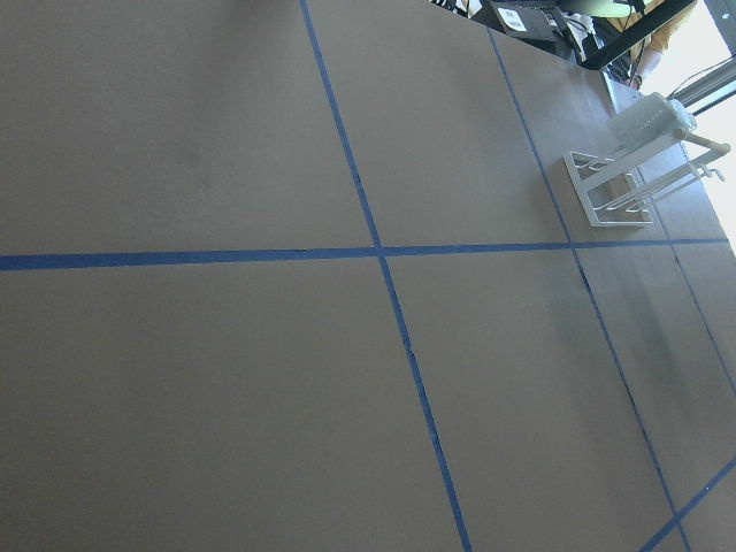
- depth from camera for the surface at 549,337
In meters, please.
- 0.674 meters.
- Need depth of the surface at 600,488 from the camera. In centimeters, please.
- 62.8 centimeters.
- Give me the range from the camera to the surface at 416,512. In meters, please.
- 0.454 meters.
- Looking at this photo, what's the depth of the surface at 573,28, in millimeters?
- 1409 millimeters.
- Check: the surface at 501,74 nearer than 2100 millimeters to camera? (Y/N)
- Y.
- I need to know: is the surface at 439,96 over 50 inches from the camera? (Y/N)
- N.
